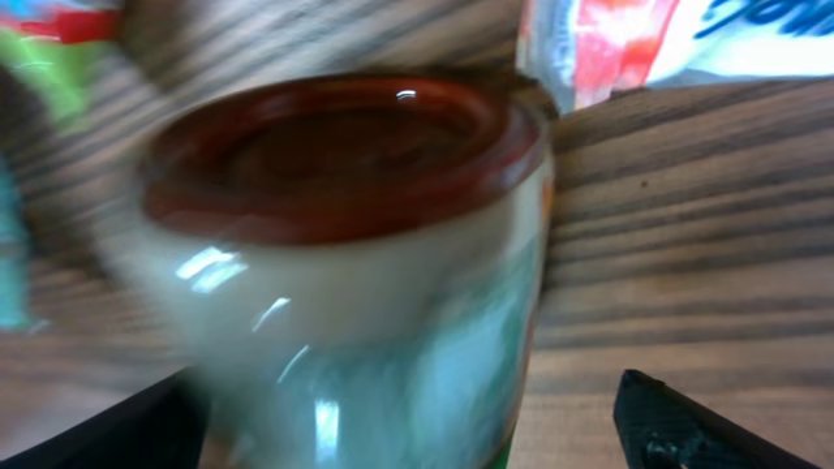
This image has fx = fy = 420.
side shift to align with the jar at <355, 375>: 0.013 m to the left
